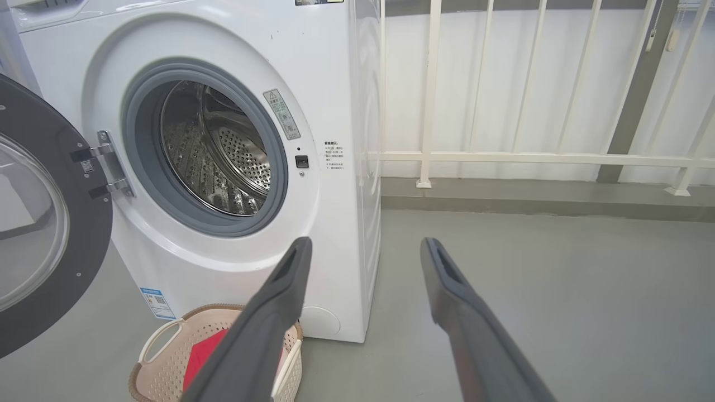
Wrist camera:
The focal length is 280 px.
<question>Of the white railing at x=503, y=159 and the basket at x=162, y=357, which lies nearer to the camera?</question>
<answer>the basket</answer>
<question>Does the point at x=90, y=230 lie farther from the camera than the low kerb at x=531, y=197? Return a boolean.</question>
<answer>false</answer>
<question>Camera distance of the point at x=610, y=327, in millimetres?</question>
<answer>595 millimetres</answer>
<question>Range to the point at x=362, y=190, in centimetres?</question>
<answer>47.1 centimetres</answer>
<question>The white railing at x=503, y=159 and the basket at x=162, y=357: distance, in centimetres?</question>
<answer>120.4 centimetres</answer>
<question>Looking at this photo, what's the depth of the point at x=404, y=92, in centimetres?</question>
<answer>106.0 centimetres</answer>
